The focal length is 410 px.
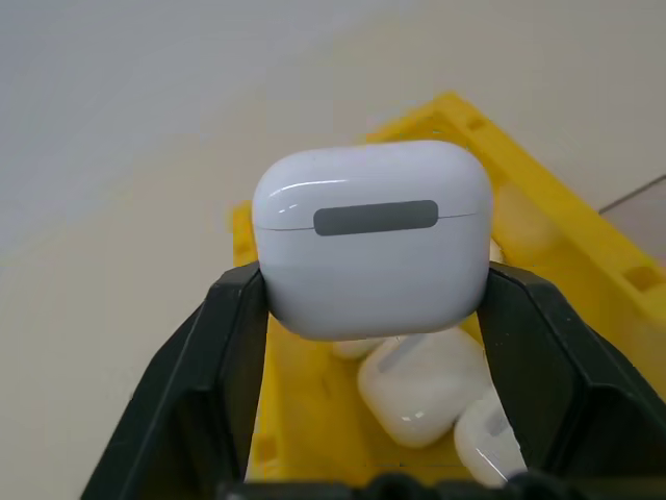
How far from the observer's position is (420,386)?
0.157 metres

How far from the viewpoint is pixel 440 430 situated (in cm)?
14.6

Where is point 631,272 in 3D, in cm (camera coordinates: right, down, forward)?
(7.1, 0.5, 9.7)

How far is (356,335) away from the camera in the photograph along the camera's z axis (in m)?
0.093

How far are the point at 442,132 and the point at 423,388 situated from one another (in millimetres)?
100

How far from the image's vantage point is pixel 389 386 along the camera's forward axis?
164mm

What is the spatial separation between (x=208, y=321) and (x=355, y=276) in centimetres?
3.1

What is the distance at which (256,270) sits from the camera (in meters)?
0.090

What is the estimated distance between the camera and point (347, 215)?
82 millimetres

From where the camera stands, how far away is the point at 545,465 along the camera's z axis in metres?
0.066

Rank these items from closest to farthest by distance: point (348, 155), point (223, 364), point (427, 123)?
point (223, 364) < point (348, 155) < point (427, 123)

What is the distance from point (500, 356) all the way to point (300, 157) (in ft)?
0.192

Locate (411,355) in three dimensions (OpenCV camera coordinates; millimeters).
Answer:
(32, 43, 168)

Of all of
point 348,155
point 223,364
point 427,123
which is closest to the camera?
point 223,364

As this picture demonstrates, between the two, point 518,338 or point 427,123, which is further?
point 427,123

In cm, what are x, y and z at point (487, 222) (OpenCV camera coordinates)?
(3.2, -0.6, 8.4)

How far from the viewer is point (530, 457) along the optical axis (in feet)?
0.231

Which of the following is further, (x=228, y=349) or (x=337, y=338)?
(x=337, y=338)

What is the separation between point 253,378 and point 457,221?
0.050 m

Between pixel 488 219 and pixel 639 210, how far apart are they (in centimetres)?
14.9

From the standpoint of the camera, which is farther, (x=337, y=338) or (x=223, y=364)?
(x=337, y=338)

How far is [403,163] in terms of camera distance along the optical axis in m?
0.082

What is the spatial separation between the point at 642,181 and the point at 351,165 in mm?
184
